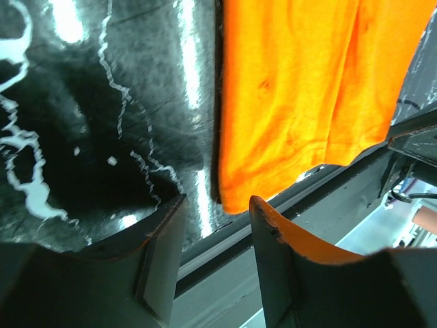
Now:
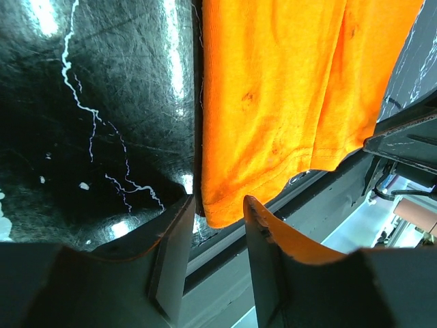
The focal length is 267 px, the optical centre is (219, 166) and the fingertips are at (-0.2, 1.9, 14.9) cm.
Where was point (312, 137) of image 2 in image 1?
[326, 130]
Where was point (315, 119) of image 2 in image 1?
[329, 113]
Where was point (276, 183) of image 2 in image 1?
[291, 173]
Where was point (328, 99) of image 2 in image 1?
[343, 93]
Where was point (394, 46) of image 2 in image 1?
[409, 44]
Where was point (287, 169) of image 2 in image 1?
[301, 160]
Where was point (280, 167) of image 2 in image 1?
[294, 158]
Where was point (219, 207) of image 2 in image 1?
[235, 192]
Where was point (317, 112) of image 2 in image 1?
[331, 105]
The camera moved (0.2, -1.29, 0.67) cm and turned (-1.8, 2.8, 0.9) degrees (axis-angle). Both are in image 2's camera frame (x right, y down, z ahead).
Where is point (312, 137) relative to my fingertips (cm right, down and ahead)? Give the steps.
In image 1: (326, 130)
Lens distortion: small
Without the rotation = (326, 130) rotated by (1.8, -2.8, -0.9) degrees = (311, 121)
Parallax in y = 121 - 137 = -16 px
Pixels from centre = 121 - 166 = -45 px
Depth = (focal length × move down - pixels from centre × move ahead) / parallax = (267 × (-1.29) - (-45) × 0.67) / (-16) = (-344.43 - (-30.15)) / (-16) = -314.28 / (-16) = 19.6 cm
Right of the camera = (x - centre x) × depth / focal length = (312 - 219) × 19.6 / 267 = 6.8 cm
Down from the camera = (y - centre y) × depth / focal length = (137 - 166) × 19.6 / 267 = -2.1 cm
Offset = (right, down, depth) - fingertips = (6.8, -2.1, 19.6) - (-0.2, 1.9, 14.9) = (7.0, -4.0, 4.7) cm
If I closed now, would that point be between the fingertips? no
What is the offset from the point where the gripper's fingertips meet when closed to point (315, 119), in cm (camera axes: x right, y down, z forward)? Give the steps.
In image 1: (329, 113)
Lens distortion: small
Without the rotation = (329, 113) rotated by (1.8, -2.8, -0.9) degrees = (314, 104)
Parallax in y = 104 - 119 = -15 px
Pixels from centre = 104 - 166 = -62 px
Depth = (focal length × move down - pixels from centre × move ahead) / parallax = (267 × (-1.29) - (-62) × 0.67) / (-15) = (-344.43 - (-41.54)) / (-15) = -302.89 / (-15) = 20.2 cm
Right of the camera = (x - centre x) × depth / focal length = (315 - 219) × 20.2 / 267 = 7.3 cm
Down from the camera = (y - centre y) × depth / focal length = (119 - 166) × 20.2 / 267 = -3.6 cm
Offset = (right, down, depth) - fingertips = (7.3, -3.6, 20.2) - (-0.2, 1.9, 14.9) = (7.5, -5.5, 5.3) cm
If I closed now, would that point be between the fingertips? no
